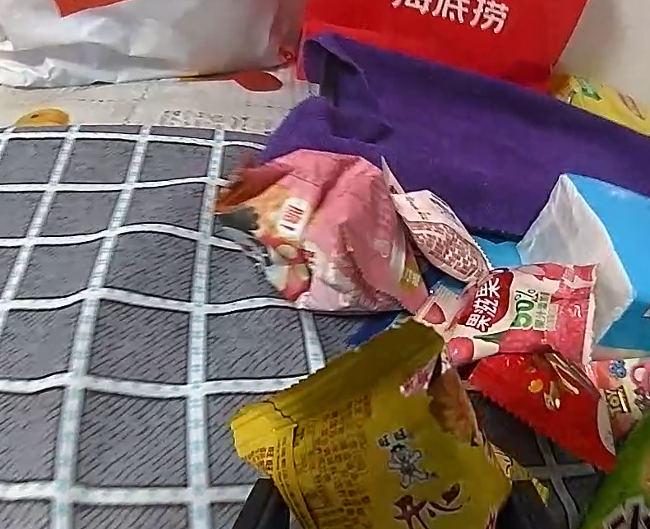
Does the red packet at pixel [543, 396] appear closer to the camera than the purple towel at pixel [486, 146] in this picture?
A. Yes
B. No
A. Yes

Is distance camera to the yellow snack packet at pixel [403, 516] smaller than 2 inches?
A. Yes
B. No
B. No

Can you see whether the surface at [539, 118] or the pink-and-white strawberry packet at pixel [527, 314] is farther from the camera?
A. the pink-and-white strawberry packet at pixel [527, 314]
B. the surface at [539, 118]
B. the surface at [539, 118]

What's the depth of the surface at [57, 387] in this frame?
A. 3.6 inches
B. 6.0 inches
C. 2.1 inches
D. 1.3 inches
B. 6.0 inches

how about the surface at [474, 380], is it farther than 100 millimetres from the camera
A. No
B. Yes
B. Yes

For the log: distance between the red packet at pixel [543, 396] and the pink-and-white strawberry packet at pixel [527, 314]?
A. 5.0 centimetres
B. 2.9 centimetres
B. 2.9 centimetres

